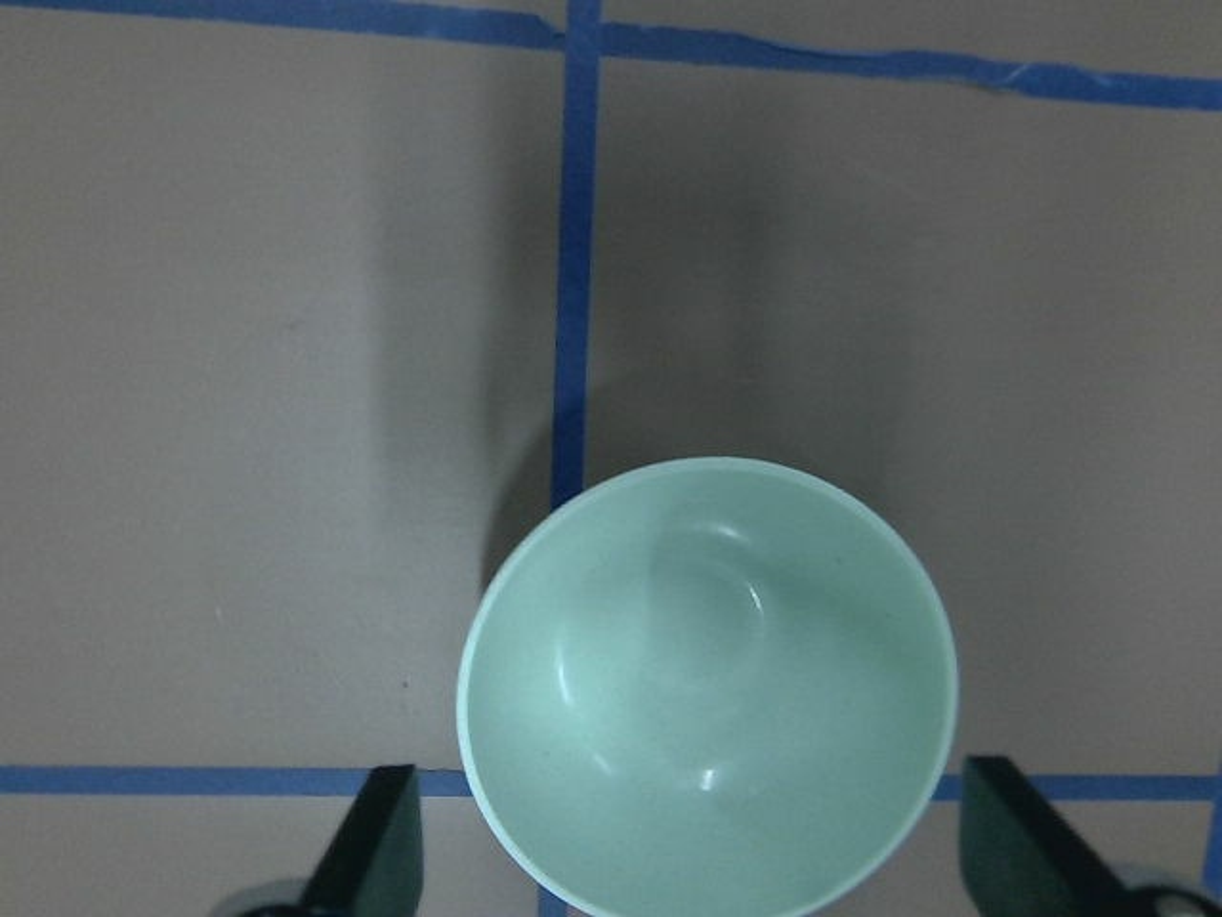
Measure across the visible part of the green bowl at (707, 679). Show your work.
Real size ≈ 13.3 cm
Edges: (459, 687), (955, 687)
Size in pixels = 955 − 459 = 496 px
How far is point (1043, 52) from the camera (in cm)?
26.8
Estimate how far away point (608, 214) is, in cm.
26.6
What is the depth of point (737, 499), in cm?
25.4
